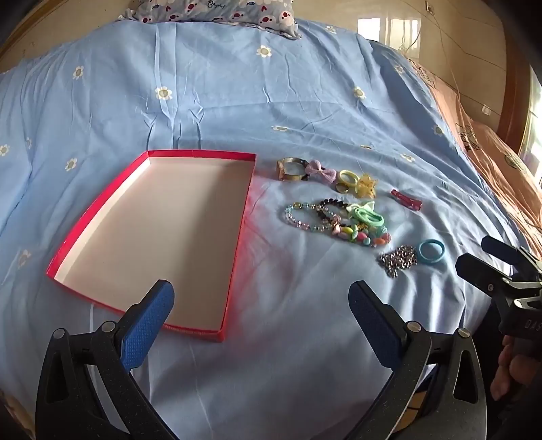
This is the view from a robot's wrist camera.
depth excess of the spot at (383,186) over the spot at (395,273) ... 13.6 cm
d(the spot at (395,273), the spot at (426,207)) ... 17.9 cm
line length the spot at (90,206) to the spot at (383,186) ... 45.8 cm
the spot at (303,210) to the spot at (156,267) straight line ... 19.0 cm
